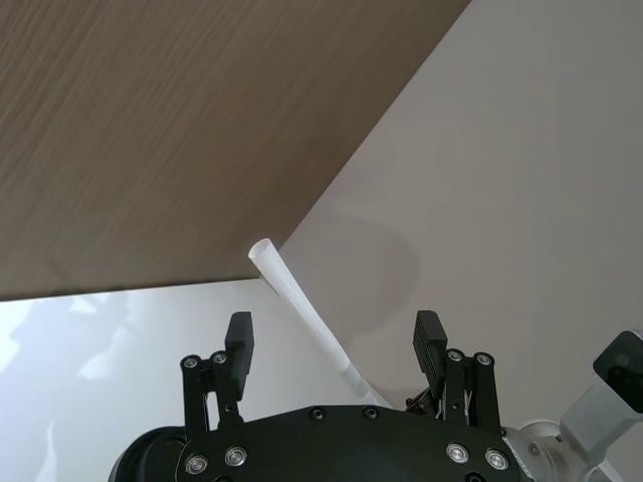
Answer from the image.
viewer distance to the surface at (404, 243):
72.7 cm
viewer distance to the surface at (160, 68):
32.9 cm
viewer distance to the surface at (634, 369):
25.3 cm
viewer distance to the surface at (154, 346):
47.1 cm
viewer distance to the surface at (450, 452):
11.3 cm
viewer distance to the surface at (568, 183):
61.0 cm
